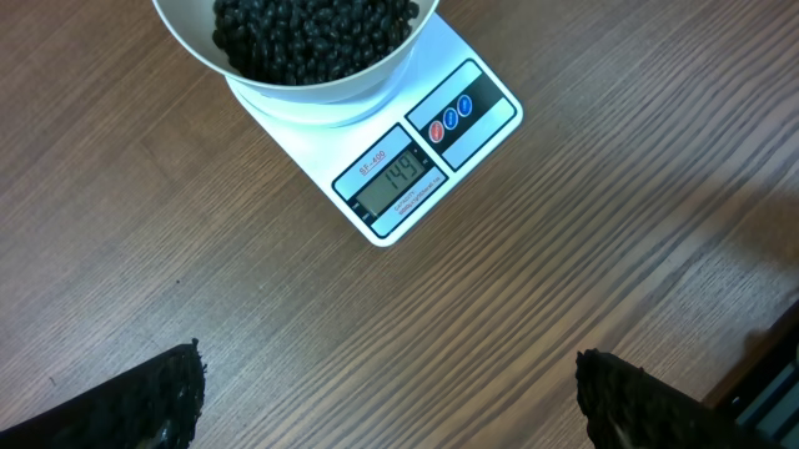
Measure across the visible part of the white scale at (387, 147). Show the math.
Real size: about 15.0 cm
Edges: (303, 169), (452, 30)
Apparent size = sqrt((452 - 303)^2 + (169 - 30)^2) = 204 px
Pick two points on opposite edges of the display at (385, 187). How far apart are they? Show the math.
Real size: about 5.2 cm
Edges: (364, 207), (416, 159)
Apparent size = sqrt((416 - 364)^2 + (207 - 159)^2) = 71 px
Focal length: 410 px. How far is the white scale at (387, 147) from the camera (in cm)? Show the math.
Depth = focal length * real size / apparent size = 410 * 15.0 / 204 = 30.1 cm
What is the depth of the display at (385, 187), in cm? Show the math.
Depth = focal length * real size / apparent size = 410 * 5.2 / 71 = 30.0 cm
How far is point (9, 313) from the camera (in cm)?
29.9
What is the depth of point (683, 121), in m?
0.321
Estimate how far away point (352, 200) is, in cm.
29.0
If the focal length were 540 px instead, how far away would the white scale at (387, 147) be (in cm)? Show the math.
Depth = focal length * real size / apparent size = 540 * 15.0 / 204 = 39.7 cm
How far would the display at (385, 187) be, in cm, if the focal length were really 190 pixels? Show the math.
Depth = focal length * real size / apparent size = 190 * 5.2 / 71 = 13.9 cm
